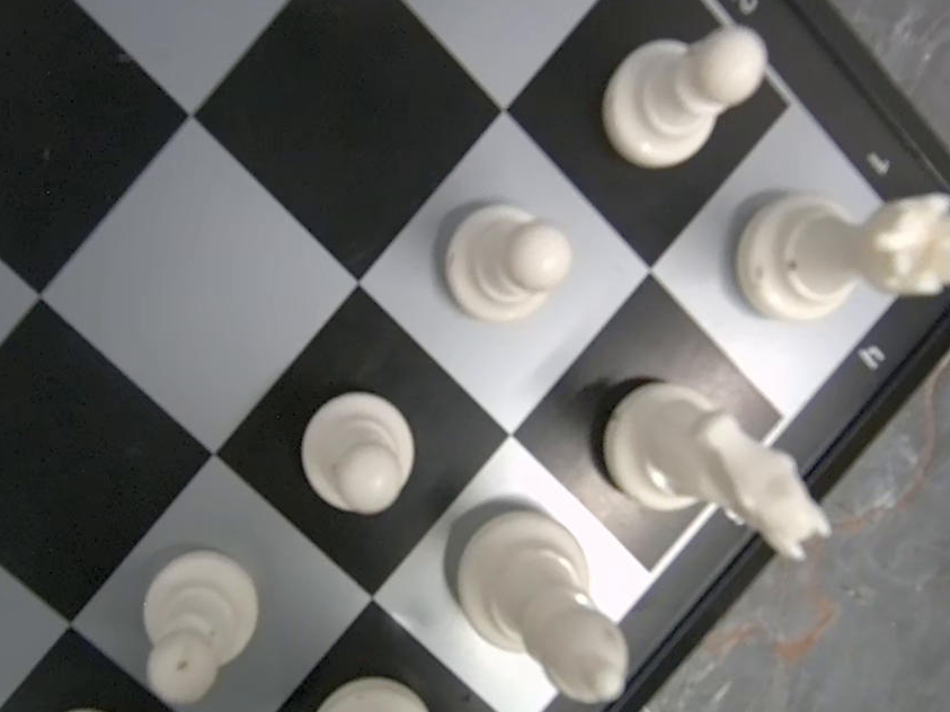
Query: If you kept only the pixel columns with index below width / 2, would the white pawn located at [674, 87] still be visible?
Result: no
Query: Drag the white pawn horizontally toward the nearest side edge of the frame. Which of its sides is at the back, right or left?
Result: left
